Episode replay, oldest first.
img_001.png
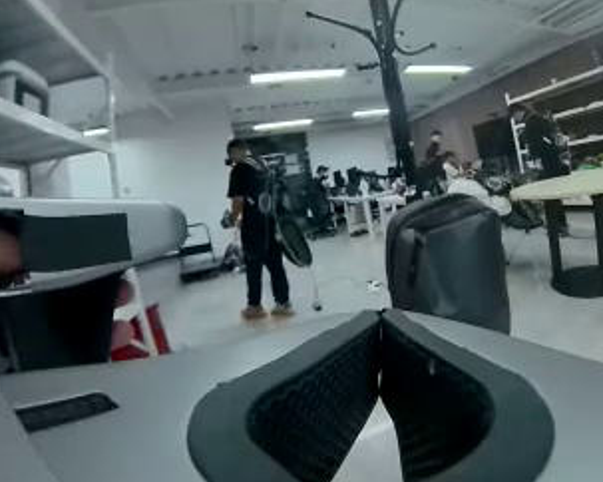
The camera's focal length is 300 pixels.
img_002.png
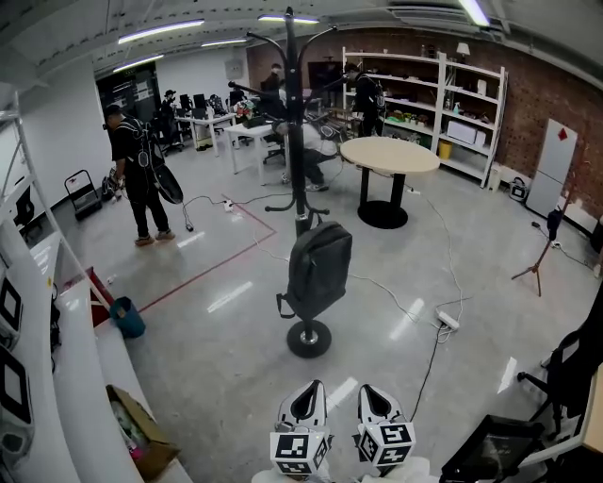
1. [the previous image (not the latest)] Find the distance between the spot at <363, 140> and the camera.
Looks like 5.40 m.
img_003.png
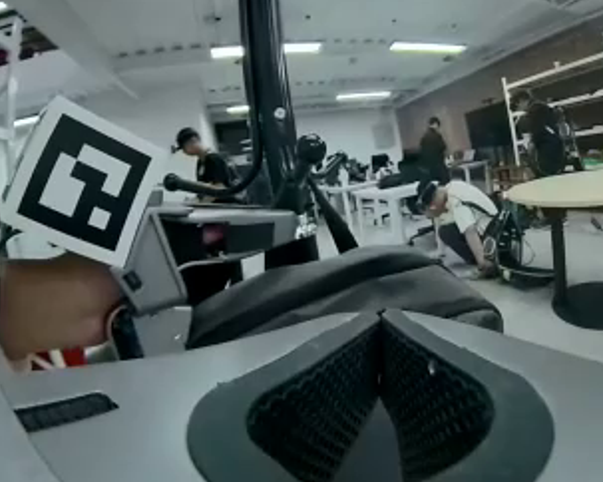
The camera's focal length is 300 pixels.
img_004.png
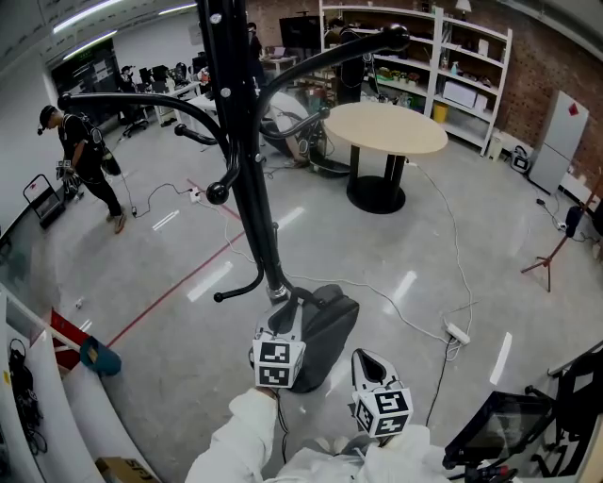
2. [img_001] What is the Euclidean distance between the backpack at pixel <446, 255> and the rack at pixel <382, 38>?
approx 0.56 m
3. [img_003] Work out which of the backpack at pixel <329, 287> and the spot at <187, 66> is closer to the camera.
the backpack at pixel <329, 287>
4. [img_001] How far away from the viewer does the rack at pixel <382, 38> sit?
Maybe 0.62 m.
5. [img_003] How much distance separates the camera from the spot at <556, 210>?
About 1.24 m.
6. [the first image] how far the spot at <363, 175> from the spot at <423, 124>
Estimated: 1.84 m.
